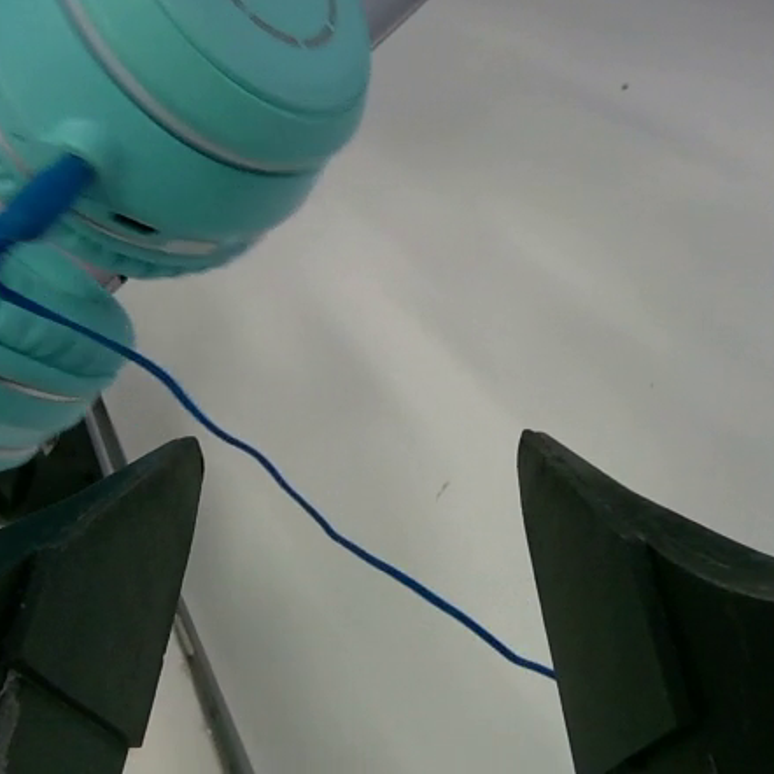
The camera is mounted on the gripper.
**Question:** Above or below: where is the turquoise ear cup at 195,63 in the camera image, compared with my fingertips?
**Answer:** In the camera image, the turquoise ear cup at 195,63 is above the fingertips.

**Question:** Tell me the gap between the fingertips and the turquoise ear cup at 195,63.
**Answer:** I estimate 81 mm.

